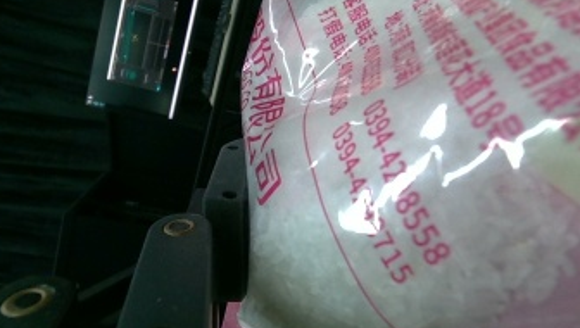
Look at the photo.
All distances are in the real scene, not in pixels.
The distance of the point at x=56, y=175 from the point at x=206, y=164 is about 145 cm.
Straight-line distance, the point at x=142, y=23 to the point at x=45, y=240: 147 cm.
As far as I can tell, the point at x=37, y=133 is 206 cm from the camera.
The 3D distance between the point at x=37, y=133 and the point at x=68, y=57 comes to 46 cm.
